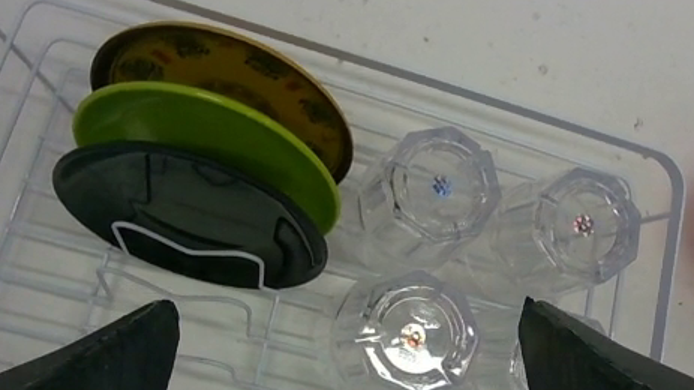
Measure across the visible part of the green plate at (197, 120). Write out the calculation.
Physical size ≈ 12.9 cm
Edges: (87, 97), (336, 187)
Size in the image = √((336 - 87)² + (187 - 97)²) = 265 px
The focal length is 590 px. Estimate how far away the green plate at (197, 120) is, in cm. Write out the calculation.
Distance from the camera = focal length × physical size / size in the image = 590 × 12.9 / 265 = 28.7 cm
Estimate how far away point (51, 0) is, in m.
0.400
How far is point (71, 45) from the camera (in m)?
0.403
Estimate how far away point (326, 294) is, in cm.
40.3
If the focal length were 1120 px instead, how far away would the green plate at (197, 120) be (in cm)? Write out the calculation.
Distance from the camera = focal length × physical size / size in the image = 1120 × 12.9 / 265 = 54.5 cm
